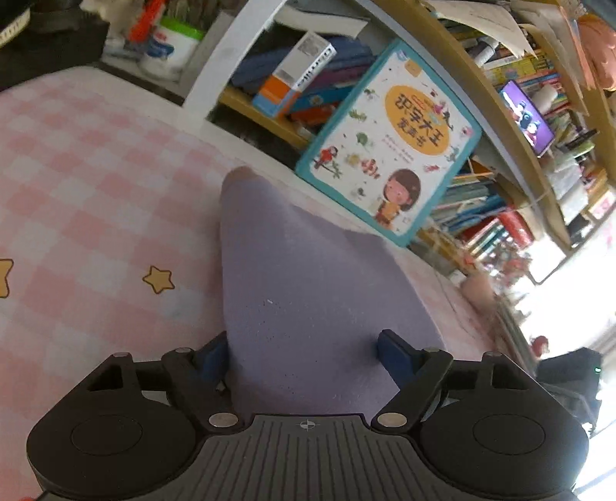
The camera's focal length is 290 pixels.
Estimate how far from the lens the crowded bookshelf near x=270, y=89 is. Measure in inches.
Approximately 14.2 in.
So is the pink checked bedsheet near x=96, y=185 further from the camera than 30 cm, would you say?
No.
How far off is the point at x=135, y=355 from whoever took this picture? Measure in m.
Approximately 0.121 m.
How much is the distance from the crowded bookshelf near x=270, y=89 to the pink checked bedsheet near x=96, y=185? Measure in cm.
Approximately 29.7 cm.
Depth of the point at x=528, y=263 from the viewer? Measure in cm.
Approximately 67.4 cm.
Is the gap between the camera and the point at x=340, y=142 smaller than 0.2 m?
No.
